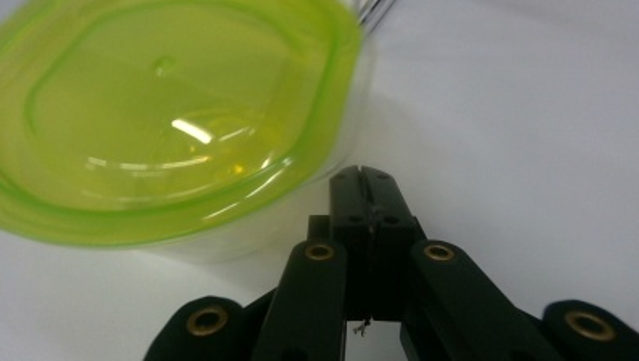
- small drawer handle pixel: not in frame
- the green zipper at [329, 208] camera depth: no green zipper in this image
